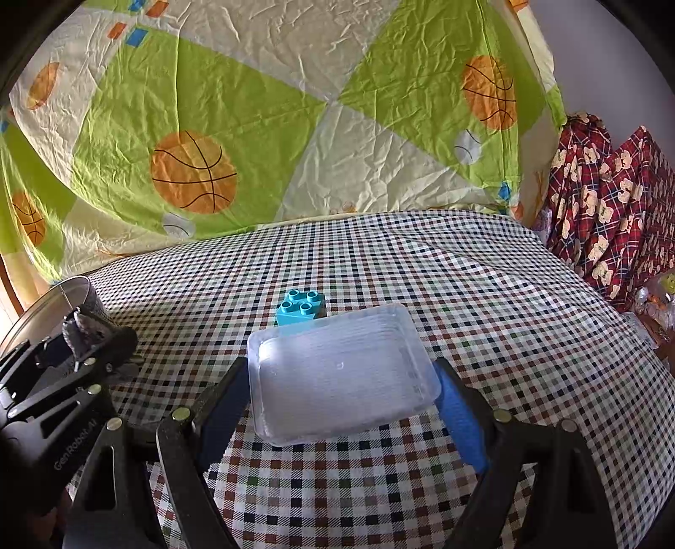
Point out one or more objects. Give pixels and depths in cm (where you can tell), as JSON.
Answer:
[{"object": "basketball-print sheet", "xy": [295, 127], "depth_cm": 34.3}, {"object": "clear plastic tray", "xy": [337, 376]}, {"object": "light blue building brick", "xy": [300, 311], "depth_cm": 19.3}]

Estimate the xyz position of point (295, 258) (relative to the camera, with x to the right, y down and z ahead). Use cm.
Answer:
(-6.1, -4.4, 34.8)

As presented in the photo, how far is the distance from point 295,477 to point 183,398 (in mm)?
111

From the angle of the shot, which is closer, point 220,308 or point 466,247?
point 220,308

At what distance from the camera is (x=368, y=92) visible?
322 mm

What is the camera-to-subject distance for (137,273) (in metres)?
0.36

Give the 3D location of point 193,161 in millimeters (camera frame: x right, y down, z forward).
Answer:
(-241, -212, 334)

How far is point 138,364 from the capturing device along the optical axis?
134mm

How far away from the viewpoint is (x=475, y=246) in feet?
1.15

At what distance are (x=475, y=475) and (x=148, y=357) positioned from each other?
0.29 m

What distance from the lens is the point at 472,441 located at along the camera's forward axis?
65mm

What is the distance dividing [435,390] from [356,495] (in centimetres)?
8.2

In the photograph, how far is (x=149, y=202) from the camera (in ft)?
1.17

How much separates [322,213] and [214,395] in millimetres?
411

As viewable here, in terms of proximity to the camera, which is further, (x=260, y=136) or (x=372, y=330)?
(x=260, y=136)

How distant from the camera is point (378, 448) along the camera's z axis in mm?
138

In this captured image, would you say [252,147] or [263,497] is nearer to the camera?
[263,497]

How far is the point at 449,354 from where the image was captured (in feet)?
0.64
